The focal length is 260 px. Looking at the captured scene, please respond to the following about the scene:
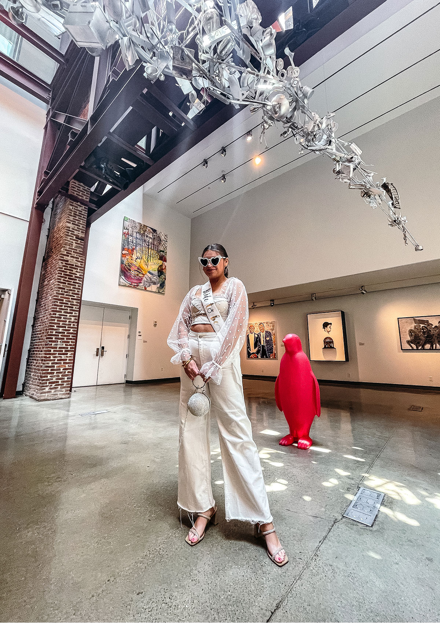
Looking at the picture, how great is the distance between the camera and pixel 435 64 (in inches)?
193

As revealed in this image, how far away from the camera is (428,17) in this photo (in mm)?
4180

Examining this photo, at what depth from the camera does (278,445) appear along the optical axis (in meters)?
2.72

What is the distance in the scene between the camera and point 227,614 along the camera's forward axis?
2.93 ft

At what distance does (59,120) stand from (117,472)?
612 centimetres

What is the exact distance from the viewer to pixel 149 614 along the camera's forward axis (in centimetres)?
89

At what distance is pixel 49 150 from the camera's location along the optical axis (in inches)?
226

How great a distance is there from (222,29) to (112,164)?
4.62 metres

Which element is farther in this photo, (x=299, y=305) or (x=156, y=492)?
(x=299, y=305)

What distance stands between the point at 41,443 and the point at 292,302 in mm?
8247

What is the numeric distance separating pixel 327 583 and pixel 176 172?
28.5ft

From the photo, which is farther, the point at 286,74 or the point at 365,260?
the point at 365,260

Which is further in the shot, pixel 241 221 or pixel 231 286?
pixel 241 221

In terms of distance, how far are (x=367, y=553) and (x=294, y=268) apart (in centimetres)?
655

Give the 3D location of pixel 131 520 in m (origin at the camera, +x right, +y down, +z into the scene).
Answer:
(-0.49, 1.15, 1.43)

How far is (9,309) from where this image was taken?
508 centimetres

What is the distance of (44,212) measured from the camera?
5.98 m

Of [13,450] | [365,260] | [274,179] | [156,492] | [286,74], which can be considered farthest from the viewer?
[274,179]

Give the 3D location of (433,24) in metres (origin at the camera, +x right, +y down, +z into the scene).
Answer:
(3.50, -4.70, 4.27)

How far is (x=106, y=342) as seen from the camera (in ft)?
24.9

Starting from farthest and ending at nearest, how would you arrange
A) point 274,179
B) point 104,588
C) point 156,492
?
point 274,179, point 156,492, point 104,588

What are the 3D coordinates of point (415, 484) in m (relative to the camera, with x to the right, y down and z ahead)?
(1.39, 1.23, 1.85)

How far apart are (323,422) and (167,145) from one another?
480 cm
